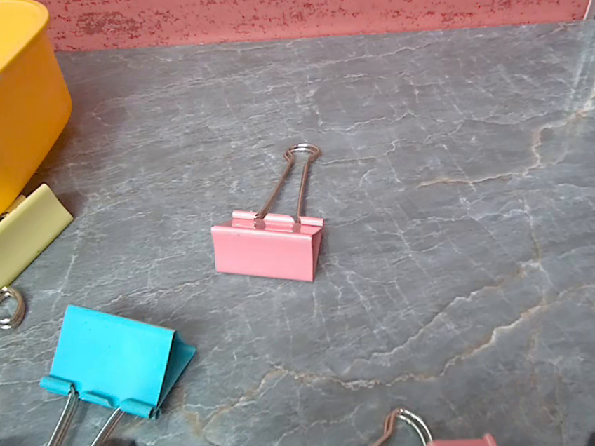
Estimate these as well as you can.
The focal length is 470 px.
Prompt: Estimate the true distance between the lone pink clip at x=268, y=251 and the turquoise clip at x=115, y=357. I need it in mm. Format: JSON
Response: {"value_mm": 77}

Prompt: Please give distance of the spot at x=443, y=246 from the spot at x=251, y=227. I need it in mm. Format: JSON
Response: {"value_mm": 101}

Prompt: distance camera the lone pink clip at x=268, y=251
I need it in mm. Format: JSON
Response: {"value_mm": 235}

